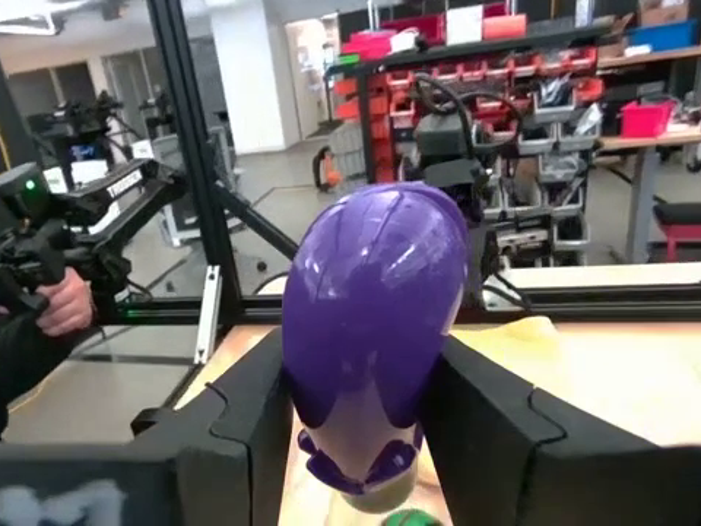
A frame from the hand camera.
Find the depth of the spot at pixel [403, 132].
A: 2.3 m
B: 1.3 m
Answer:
A
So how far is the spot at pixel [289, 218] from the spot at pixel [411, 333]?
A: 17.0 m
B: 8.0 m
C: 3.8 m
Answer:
C
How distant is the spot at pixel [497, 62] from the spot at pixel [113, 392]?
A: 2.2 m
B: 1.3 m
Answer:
A
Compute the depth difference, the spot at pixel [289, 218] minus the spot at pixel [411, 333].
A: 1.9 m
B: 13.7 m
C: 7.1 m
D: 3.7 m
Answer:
D
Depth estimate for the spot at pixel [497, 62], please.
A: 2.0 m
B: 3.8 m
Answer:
A
